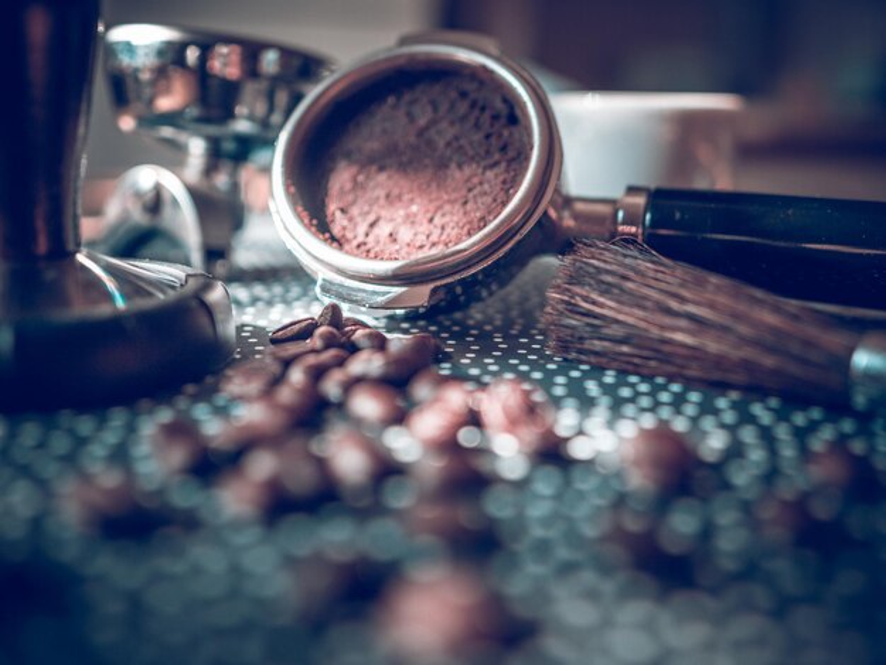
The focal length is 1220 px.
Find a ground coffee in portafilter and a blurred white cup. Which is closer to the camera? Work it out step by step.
Ground coffee in portafilter: pixel (419, 166), depth: about 30.1 cm
Blurred white cup: pixel (646, 140), depth: about 38.7 cm
Comparison: 30.1 < 38.7
Closer to the camera: ground coffee in portafilter
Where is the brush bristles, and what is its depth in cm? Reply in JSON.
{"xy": [691, 324], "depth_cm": 24.9}
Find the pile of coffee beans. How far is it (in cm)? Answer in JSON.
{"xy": [337, 432], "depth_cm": 22.3}
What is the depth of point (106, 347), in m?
0.23
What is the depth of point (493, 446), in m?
0.22
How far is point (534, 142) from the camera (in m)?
0.29
